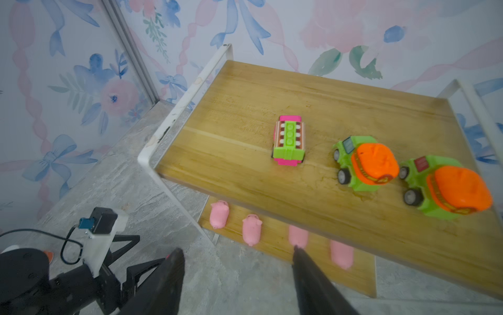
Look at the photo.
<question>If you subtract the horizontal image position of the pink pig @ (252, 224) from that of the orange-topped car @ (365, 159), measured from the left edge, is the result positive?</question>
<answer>Yes.</answer>
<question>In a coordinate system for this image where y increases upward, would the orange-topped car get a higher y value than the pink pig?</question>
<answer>Yes.</answer>
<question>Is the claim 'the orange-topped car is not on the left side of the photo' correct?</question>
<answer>Yes.</answer>
